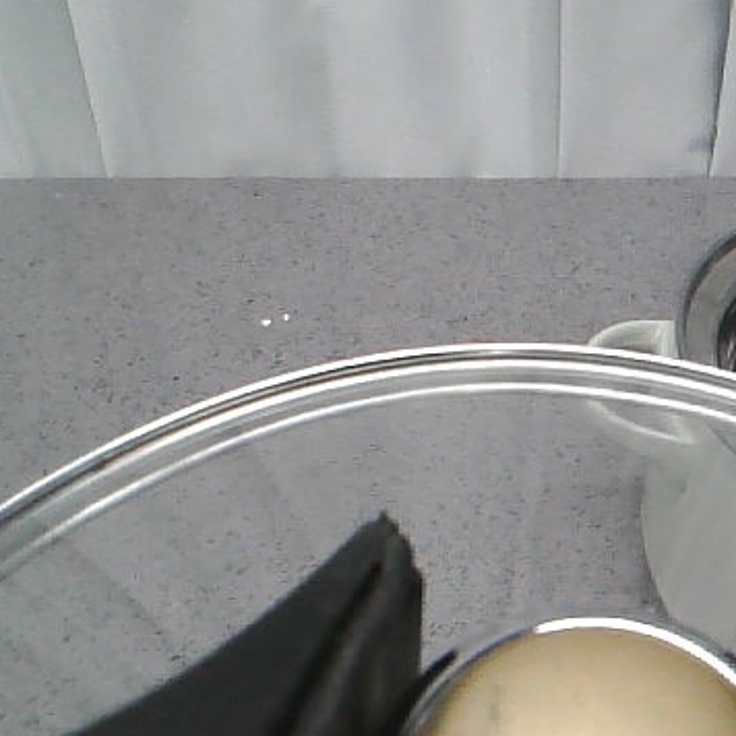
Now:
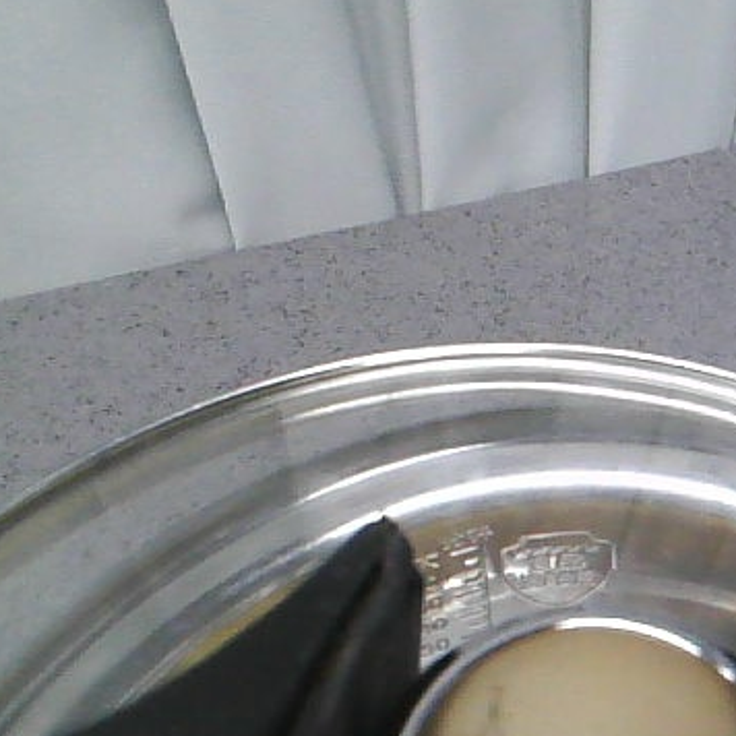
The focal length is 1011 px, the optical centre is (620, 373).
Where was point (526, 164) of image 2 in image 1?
out of view
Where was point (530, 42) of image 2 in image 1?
out of view
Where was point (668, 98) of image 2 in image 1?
out of view
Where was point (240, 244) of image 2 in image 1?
[713, 174]
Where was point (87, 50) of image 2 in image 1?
[678, 33]
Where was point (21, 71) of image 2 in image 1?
[641, 39]
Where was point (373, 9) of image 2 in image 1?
out of view
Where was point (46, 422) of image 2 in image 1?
[606, 241]
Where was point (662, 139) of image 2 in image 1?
out of view
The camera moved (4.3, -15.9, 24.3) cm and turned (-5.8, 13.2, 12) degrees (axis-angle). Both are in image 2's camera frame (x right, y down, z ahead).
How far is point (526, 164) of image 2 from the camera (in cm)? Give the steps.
In image 1: out of view, so can't triangulate
Depth by eye ≈ 54.4 cm
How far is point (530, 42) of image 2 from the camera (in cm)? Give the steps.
In image 1: out of view, so can't triangulate
Depth by eye ≈ 50.0 cm
